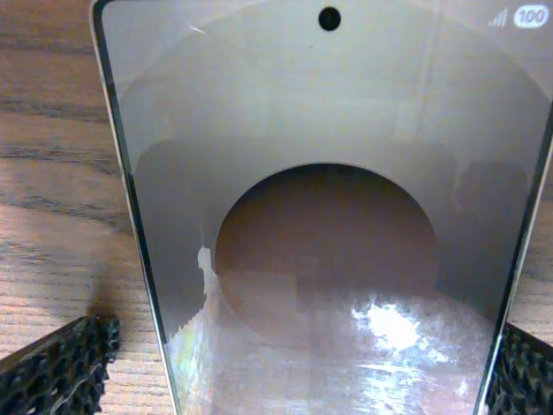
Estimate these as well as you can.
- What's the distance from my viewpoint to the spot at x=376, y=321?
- 8.1 centimetres
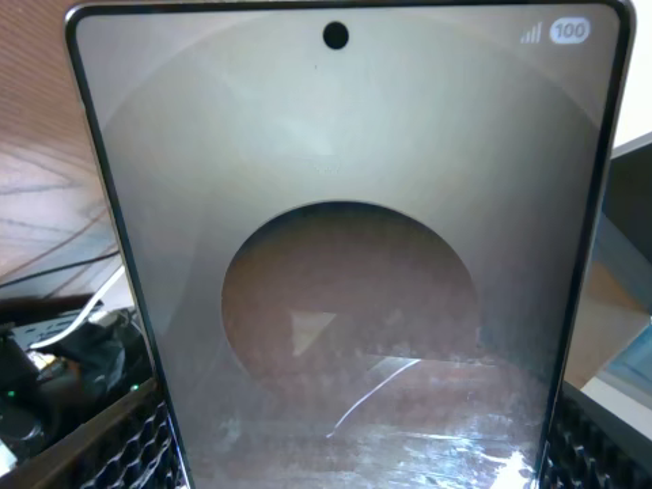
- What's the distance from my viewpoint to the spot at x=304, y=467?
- 10.5 centimetres
